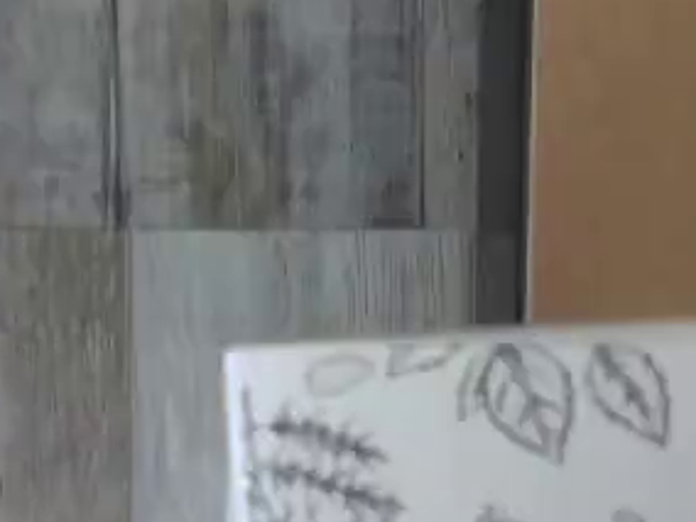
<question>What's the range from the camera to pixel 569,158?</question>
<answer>around 34.4 cm</answer>
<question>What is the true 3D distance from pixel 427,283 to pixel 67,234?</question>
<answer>around 10.1 cm</answer>
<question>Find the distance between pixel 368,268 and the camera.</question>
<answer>around 41.3 cm</answer>
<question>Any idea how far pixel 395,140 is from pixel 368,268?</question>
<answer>around 3.6 cm</answer>
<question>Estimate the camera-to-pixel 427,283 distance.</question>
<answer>around 41.4 cm</answer>
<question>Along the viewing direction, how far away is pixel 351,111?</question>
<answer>around 41.5 cm</answer>
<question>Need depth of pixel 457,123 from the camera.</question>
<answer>around 41.7 cm</answer>
